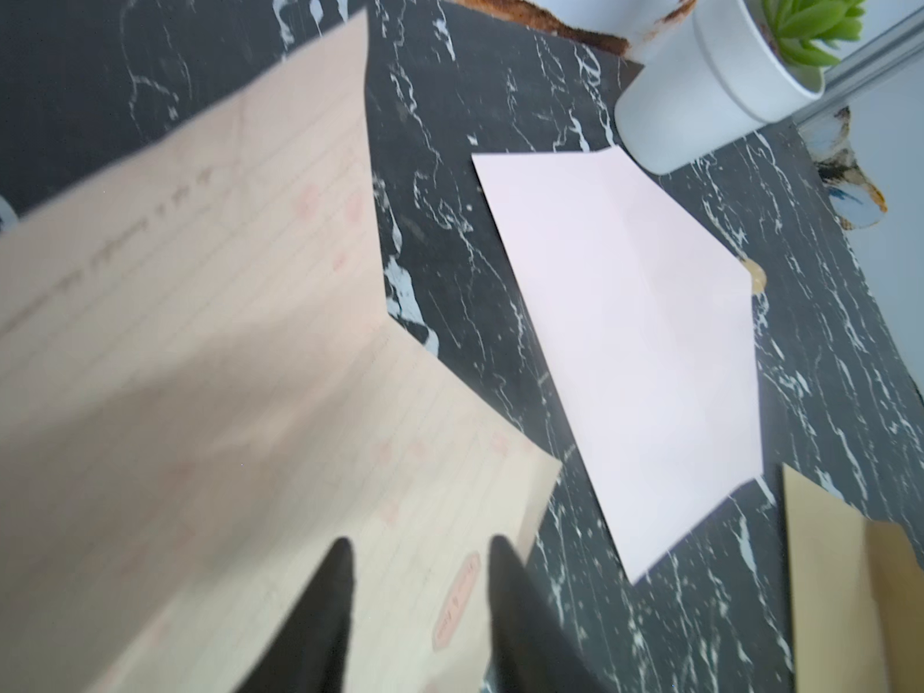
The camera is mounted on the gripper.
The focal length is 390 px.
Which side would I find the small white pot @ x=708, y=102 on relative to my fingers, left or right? right
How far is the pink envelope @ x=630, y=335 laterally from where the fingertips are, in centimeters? That's 12.2 centimetres to the right.
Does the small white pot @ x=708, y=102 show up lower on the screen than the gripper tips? No.
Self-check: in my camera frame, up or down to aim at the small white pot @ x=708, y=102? Shift up.
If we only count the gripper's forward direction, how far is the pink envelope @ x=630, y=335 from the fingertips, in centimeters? 14.2 centimetres or so.
